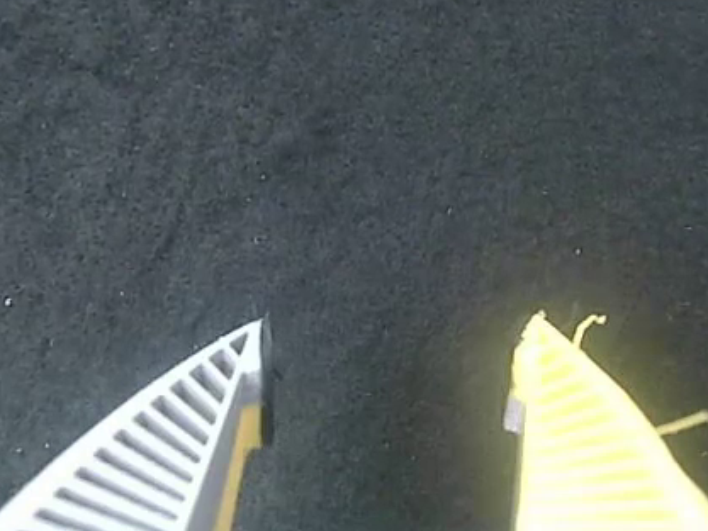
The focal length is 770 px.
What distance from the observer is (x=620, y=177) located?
0.736ft

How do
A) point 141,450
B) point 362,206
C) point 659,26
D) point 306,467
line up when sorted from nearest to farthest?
1. point 141,450
2. point 306,467
3. point 362,206
4. point 659,26

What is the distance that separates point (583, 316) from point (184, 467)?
0.14 meters

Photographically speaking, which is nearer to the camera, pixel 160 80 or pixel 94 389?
pixel 94 389

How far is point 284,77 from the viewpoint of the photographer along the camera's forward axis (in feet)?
0.74

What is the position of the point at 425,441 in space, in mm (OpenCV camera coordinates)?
(17, 43, 189)

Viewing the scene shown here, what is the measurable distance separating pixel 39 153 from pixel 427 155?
10.7cm

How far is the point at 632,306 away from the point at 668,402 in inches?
1.03

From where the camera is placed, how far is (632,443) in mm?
100

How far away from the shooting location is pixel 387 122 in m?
0.22

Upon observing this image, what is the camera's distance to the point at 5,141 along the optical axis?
0.21 meters

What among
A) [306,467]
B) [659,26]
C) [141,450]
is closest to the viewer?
[141,450]

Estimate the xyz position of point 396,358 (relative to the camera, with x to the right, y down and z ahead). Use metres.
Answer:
(0.011, 0.024, 0.196)

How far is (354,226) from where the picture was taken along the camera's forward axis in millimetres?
209

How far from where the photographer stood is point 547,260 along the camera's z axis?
0.21 metres

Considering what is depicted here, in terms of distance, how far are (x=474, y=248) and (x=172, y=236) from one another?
8.1 cm

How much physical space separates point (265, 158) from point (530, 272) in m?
0.08

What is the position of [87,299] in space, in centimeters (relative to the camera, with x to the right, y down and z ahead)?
(-6.7, 0.8, 19.4)

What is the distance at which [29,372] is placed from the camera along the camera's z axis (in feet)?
0.61

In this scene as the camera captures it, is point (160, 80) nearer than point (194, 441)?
No

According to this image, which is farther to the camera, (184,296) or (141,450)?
(184,296)

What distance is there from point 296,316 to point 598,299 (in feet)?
0.27

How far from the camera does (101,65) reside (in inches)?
8.68
